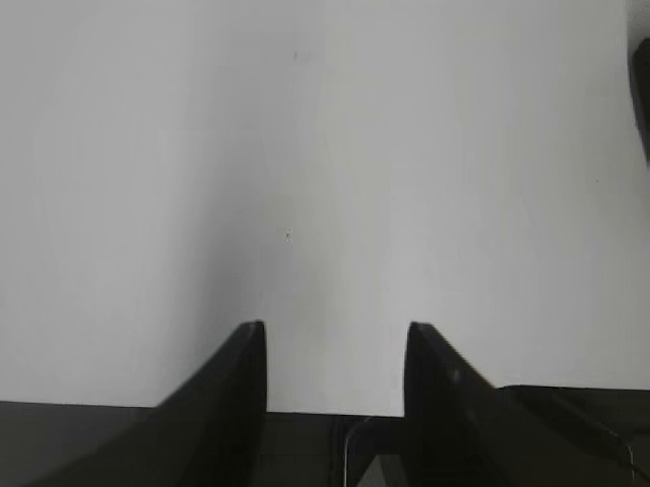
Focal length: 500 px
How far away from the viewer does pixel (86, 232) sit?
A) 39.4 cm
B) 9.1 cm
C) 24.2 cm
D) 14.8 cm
A
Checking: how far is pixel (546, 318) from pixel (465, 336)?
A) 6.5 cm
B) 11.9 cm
A
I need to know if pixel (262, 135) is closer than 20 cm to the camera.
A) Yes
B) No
B
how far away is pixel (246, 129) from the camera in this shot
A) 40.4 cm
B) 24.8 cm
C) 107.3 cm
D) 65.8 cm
A
